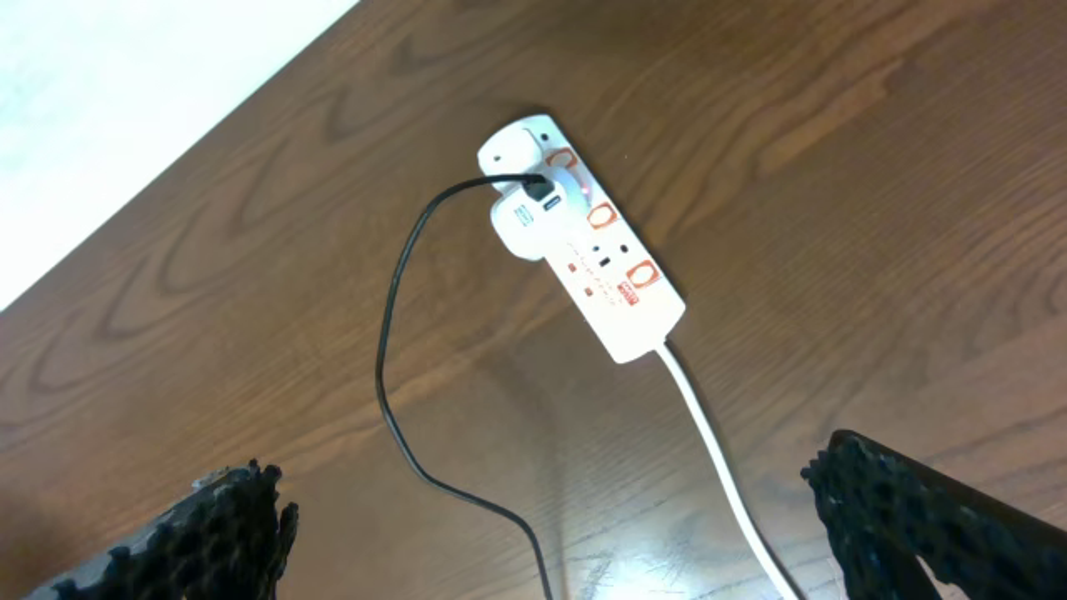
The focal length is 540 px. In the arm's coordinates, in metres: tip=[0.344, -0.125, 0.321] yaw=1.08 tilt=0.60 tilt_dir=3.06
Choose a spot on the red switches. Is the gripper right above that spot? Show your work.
Red switches: at (604, 217)
Going straight down, the gripper lands at: (646, 393)
Offset right in the picture ~ -0.027 m
Offset up in the picture ~ 0.132 m
Picture right, in the arm's axes = (cos(yaw), sin(yaw)) = (cos(1.08), sin(1.08)) = (0.471, 0.882)
Picture up, in the arm's axes = (-sin(yaw), cos(yaw)) = (-0.882, 0.471)
Move = offset right * picture right + offset up * picture up = -0.027 * (0.471, 0.882) + 0.132 * (-0.882, 0.471) = (-0.129, 0.038) m
Target = tip + move = (0.344, -0.125) + (-0.129, 0.038) = (0.215, -0.087) m
Distance to move = sqrt((-0.129)**2 + 0.038**2) = 0.134 m
Lined up (within 0.02 m)? 0.134 >= 0.02, so no
